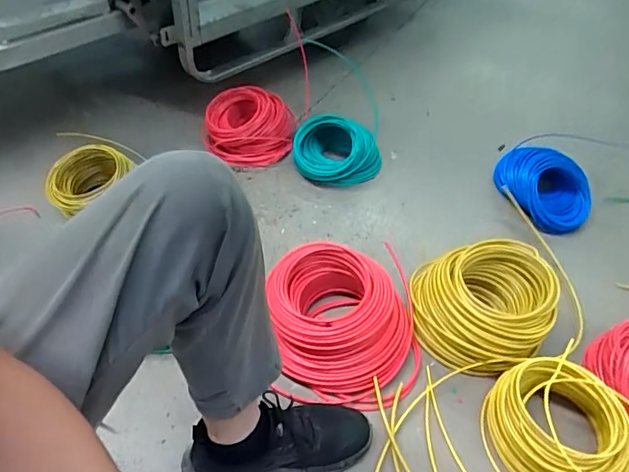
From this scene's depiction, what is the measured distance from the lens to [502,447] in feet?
2.41

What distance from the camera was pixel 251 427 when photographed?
0.61 metres

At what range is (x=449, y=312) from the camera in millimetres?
837

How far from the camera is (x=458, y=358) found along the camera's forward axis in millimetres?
826

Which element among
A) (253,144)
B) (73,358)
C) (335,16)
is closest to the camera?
(73,358)

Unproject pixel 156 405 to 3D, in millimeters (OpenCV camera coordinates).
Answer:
(-258, 276, 777)

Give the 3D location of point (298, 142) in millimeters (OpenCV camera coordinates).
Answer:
(-42, -237, 1215)

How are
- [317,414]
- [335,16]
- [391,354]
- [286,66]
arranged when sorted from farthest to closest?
[335,16] > [286,66] > [391,354] > [317,414]

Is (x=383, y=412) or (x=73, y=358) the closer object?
(x=73, y=358)

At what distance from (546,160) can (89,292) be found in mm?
1077

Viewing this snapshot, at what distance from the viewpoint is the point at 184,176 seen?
383 millimetres

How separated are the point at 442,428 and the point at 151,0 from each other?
1.05 meters

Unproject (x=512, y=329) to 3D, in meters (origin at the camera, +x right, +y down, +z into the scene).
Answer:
(0.336, 0.159, 0.807)

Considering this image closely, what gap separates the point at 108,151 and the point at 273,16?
0.68m

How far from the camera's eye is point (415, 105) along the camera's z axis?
4.793 ft

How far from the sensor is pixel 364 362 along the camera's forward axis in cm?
80.2

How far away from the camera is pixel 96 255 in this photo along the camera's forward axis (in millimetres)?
363

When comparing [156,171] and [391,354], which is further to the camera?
[391,354]

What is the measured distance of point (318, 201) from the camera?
1.12m

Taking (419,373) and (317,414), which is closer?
(317,414)

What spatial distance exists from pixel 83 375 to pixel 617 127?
1408 mm

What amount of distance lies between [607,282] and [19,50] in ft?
4.63

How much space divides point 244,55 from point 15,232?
0.77 m
